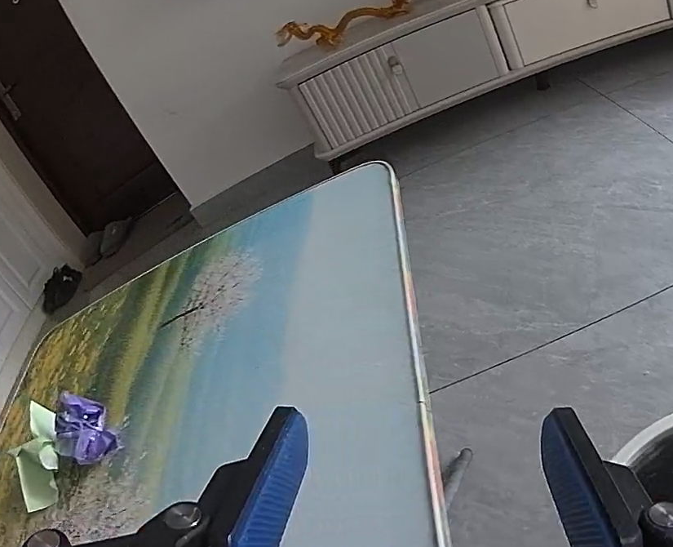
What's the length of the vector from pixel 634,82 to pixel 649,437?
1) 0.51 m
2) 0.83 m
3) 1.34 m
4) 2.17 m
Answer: 3
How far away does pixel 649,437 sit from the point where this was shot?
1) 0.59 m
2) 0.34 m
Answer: 2
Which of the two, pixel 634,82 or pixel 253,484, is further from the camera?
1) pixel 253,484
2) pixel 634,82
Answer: 2
